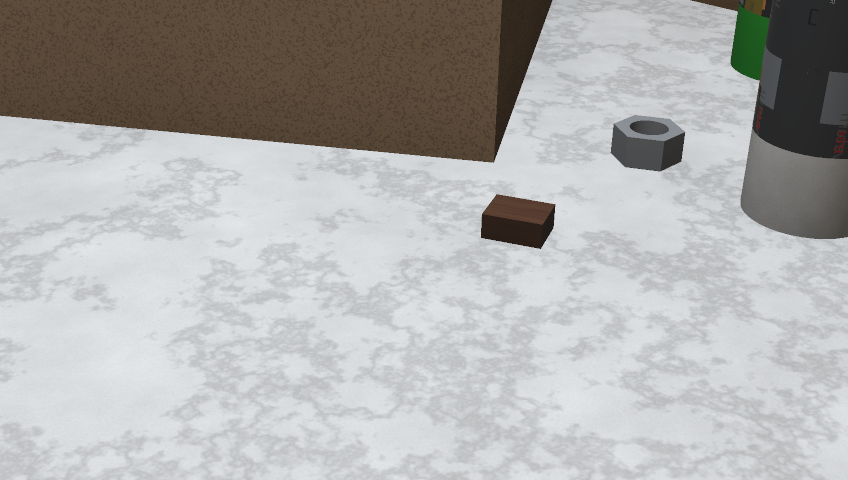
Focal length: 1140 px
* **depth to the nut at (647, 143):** 58.0 centimeters
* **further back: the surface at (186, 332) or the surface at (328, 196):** the surface at (328, 196)
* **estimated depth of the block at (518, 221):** 50.6 centimeters
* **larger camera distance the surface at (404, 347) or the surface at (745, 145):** the surface at (745, 145)
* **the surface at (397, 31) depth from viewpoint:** 57.0 centimeters
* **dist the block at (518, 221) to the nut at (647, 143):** 11.1 centimeters
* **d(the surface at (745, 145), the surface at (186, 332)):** 33.1 centimeters
